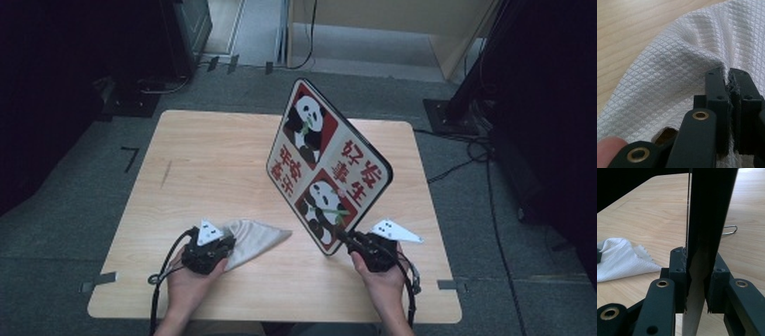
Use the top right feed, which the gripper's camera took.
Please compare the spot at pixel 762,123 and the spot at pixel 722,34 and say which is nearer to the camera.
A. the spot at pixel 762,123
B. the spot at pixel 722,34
A. the spot at pixel 762,123
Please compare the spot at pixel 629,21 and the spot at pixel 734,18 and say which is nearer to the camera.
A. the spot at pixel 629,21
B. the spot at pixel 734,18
B. the spot at pixel 734,18
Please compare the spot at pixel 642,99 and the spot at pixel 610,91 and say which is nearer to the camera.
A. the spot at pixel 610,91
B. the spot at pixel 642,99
B. the spot at pixel 642,99
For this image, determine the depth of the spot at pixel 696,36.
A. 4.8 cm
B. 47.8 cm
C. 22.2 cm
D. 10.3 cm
D. 10.3 cm
